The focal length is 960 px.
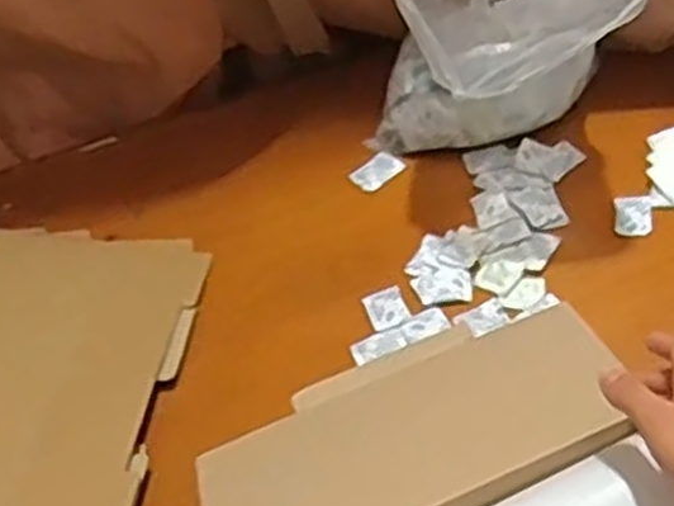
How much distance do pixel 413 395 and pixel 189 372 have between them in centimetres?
19.7

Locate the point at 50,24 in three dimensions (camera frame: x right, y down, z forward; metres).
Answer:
(-0.215, -0.177, 0.860)

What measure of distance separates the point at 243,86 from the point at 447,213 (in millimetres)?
297

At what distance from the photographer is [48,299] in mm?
802

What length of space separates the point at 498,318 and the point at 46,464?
1.079ft

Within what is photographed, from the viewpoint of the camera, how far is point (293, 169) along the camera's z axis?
2.908 feet

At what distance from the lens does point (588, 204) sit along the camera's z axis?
0.776 m

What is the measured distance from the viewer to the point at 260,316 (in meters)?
0.777

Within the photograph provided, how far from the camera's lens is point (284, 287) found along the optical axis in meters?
0.790

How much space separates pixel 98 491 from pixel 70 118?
395 millimetres

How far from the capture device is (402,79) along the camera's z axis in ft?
2.725

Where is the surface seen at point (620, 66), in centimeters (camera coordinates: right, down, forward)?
(26.6, -17.6, 88.0)

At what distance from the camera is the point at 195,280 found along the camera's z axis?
0.814 m

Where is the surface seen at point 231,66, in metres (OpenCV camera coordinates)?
(-0.092, -0.177, 0.997)

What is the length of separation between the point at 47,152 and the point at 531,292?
1.584 feet

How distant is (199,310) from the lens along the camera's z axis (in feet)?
2.603

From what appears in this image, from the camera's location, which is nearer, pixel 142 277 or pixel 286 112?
pixel 142 277

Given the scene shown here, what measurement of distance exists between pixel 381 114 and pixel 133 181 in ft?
0.736

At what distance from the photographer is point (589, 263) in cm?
74.0
